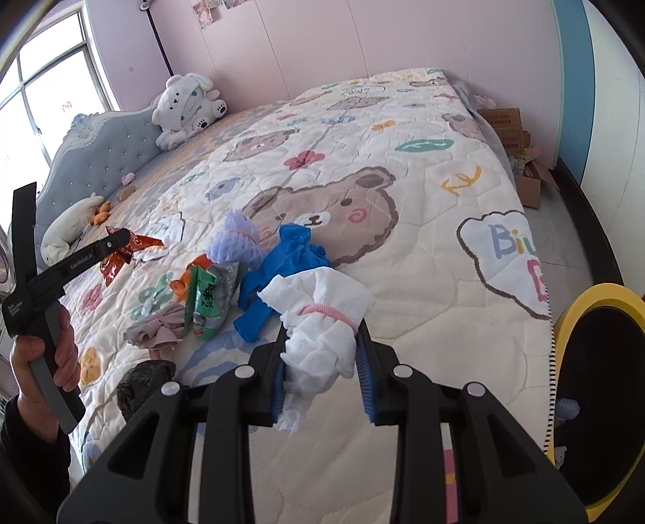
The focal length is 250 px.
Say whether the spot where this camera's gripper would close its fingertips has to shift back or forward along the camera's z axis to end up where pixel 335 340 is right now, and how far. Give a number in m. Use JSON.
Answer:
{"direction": "back", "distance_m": 0.039}

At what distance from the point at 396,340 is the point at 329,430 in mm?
79

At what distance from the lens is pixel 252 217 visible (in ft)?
1.128

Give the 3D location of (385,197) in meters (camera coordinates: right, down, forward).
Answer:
(0.075, -0.077, 0.288)

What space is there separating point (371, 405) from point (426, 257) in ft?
0.564

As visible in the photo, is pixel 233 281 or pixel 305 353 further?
pixel 233 281

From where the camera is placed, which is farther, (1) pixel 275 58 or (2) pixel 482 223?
(1) pixel 275 58

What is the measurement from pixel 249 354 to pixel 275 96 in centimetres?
187.9

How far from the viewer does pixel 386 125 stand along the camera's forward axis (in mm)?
496

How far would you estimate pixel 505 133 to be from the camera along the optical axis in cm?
86.4

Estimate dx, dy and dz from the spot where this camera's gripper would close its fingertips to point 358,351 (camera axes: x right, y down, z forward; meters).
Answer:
(0.013, 0.001, -0.032)

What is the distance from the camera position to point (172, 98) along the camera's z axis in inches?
52.87

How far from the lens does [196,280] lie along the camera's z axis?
0.621ft

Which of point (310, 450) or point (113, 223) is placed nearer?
point (310, 450)

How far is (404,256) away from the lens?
22.2cm

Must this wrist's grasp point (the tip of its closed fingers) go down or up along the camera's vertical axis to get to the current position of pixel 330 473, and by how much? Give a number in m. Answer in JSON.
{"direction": "down", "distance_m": 0.094}

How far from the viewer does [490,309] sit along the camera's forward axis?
0.164 m

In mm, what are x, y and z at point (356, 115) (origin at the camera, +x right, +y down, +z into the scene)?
(96, -428, 630)

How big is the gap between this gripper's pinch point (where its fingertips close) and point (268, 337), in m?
0.086

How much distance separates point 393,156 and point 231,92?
192.1 centimetres

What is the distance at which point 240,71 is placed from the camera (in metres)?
1.404

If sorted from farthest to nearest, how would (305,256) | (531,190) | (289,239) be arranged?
1. (531,190)
2. (289,239)
3. (305,256)

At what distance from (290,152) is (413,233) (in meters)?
0.382

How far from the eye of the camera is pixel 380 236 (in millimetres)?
248

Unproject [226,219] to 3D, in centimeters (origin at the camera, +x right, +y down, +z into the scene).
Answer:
(-10.6, -4.6, 25.2)

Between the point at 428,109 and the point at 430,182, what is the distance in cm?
41.5

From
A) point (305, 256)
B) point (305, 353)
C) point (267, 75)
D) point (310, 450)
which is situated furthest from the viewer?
point (267, 75)
